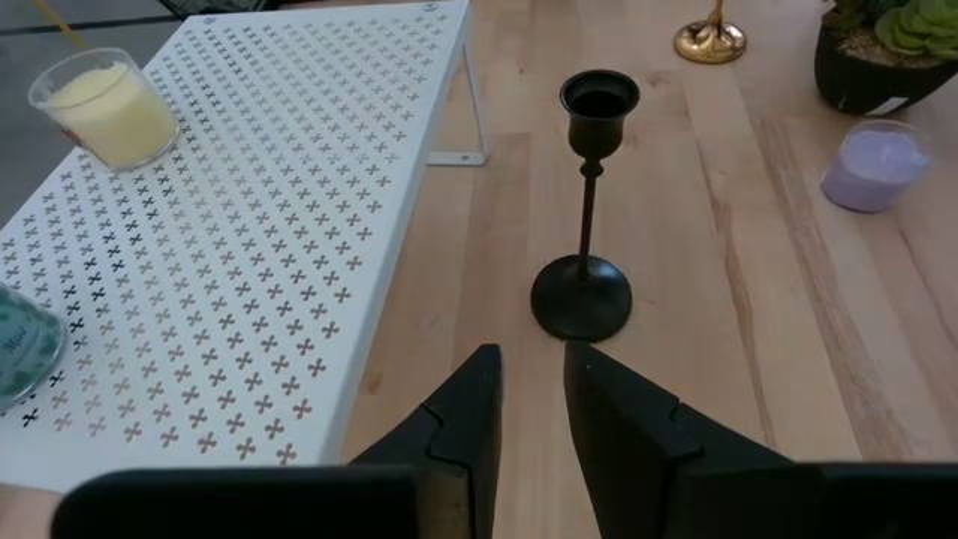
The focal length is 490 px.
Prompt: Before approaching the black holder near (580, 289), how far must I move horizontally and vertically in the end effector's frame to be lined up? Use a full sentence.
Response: The sideways and vertical offset from the gripper's axis to the black holder near (580, 289) is 2.2 in to the right and 2.7 in down.

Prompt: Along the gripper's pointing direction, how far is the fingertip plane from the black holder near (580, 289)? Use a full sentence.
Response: Only counting the approach direction, the black holder near (580, 289) is forward of the fingertip plane by 8.3 in.

